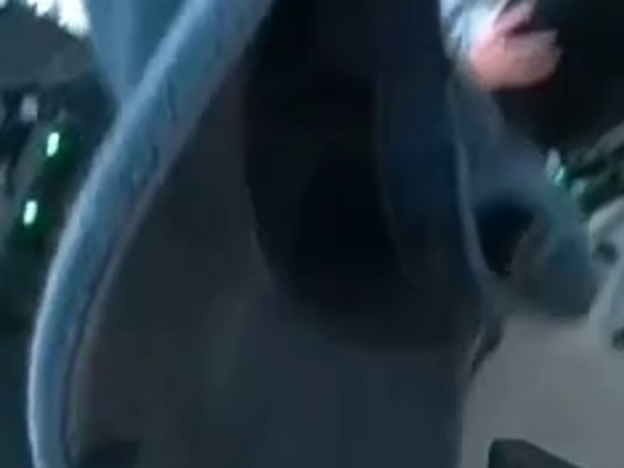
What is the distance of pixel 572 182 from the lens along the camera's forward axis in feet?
2.847

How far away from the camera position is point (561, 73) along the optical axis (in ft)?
4.349

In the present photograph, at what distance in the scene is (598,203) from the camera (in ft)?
2.735

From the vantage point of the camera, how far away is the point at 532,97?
53.35 inches

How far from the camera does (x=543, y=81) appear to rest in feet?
4.395
